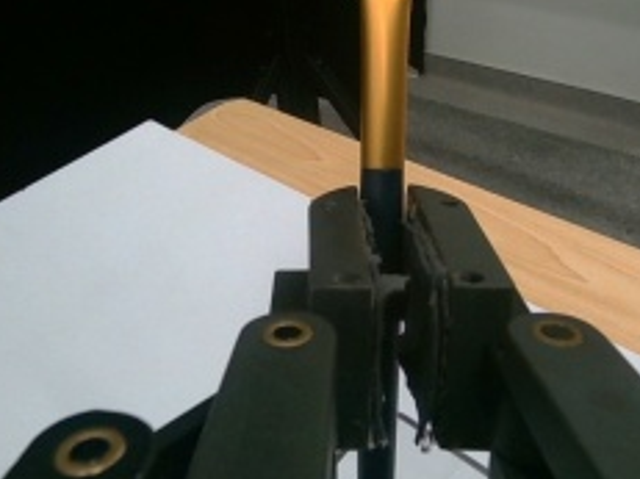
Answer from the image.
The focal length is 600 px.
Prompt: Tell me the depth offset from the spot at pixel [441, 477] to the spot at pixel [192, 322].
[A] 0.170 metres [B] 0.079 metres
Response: [B] 0.079 metres

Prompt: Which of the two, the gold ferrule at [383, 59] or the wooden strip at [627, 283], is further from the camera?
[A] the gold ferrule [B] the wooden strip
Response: [B] the wooden strip

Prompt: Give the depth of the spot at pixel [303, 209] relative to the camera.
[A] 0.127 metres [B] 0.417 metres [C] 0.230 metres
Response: [B] 0.417 metres

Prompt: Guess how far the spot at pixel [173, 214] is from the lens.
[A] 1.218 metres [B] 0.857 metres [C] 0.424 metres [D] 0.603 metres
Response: [C] 0.424 metres

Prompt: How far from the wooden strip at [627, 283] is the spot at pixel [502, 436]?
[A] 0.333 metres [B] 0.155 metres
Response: [A] 0.333 metres

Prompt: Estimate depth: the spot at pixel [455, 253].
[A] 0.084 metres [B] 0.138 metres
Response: [A] 0.084 metres

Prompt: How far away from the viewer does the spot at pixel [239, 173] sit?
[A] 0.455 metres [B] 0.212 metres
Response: [A] 0.455 metres

